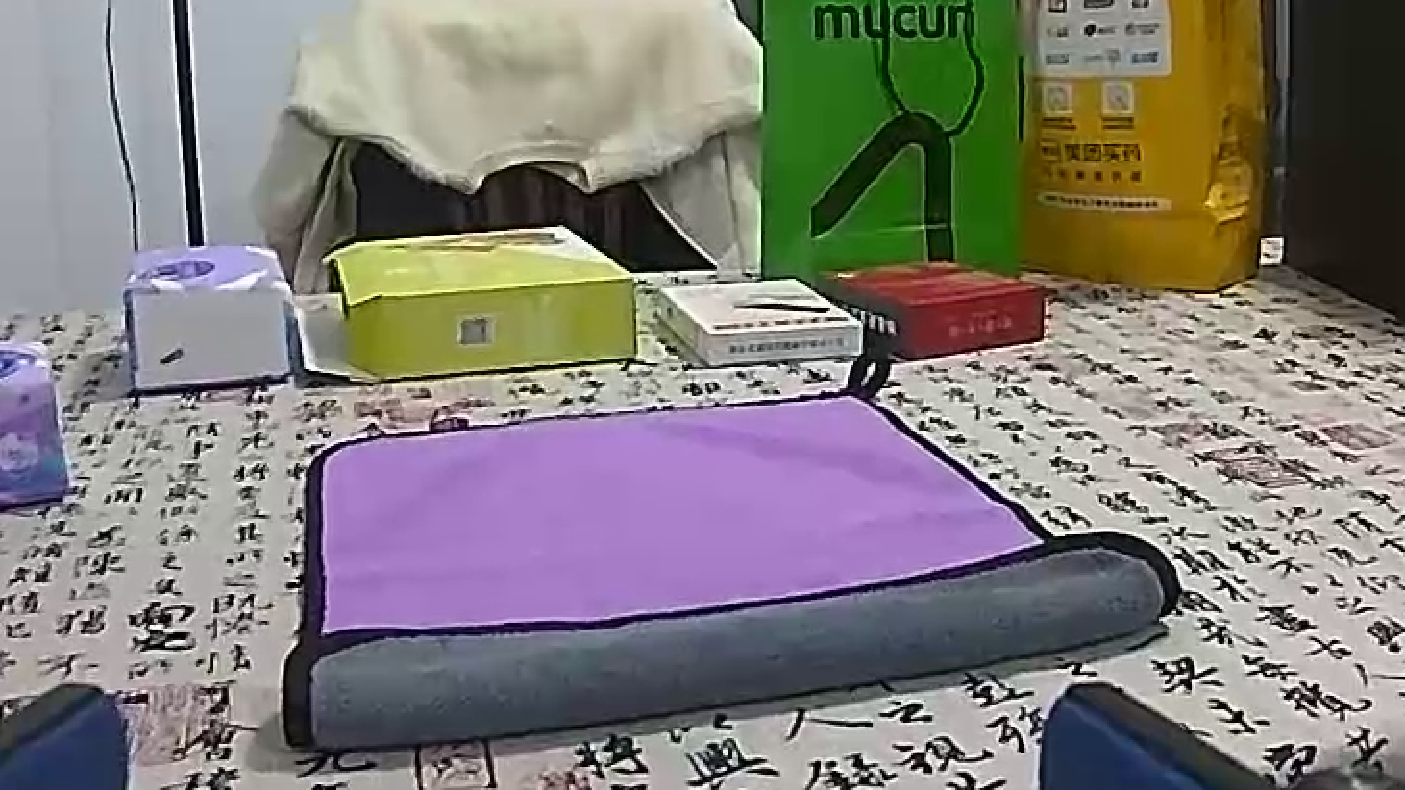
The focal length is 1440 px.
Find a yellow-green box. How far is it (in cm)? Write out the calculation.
Pixel: (483, 304)
Opposite edges: (341, 312), (635, 295)
Apparent span = sqrt((635 - 341)^2 + (312 - 295)^2) = 294 px
Real span: about 17.4 cm
Depth = focal length * real span / apparent span = 1440 * 17.4 / 294 = 85.2 cm
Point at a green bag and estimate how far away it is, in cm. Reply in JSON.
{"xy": [887, 102], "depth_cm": 98.5}
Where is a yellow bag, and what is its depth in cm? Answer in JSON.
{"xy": [1136, 112], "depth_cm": 99.2}
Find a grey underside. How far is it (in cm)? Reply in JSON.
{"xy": [692, 658], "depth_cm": 44.1}
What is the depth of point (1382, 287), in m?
0.925
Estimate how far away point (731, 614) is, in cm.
46.8
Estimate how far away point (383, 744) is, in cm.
41.3
